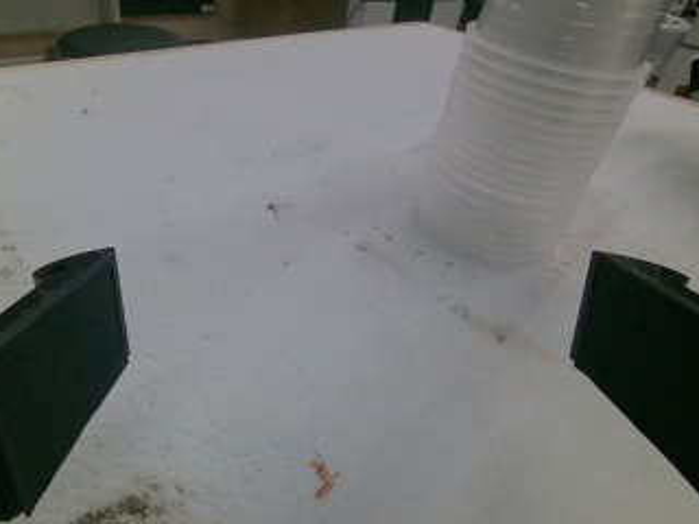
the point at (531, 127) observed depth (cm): 18.8
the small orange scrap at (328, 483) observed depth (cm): 12.9
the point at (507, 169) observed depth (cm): 19.9
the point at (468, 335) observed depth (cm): 18.7
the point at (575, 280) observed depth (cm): 23.0
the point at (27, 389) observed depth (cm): 5.9
